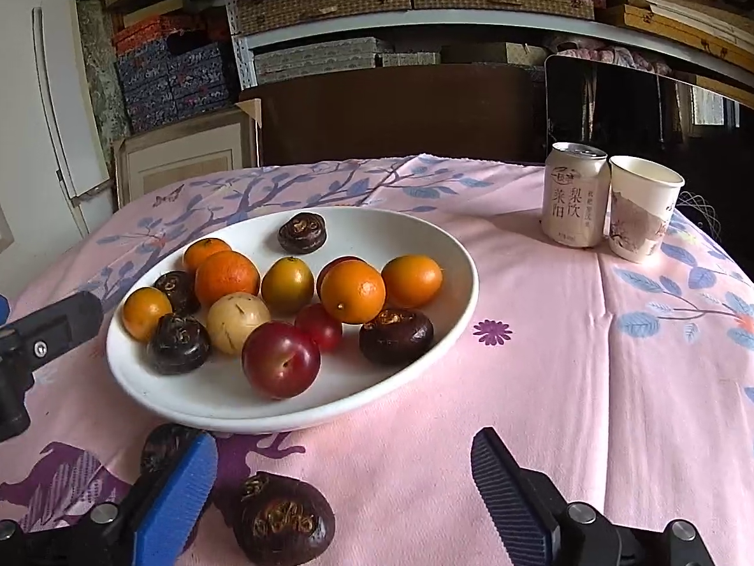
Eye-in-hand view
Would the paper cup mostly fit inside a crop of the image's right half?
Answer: yes
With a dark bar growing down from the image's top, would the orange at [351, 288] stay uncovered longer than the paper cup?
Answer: yes
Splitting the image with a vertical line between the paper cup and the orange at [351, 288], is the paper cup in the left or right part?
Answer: right
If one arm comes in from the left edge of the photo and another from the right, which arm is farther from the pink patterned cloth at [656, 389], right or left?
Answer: left
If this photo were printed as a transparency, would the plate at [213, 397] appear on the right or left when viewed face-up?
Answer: left
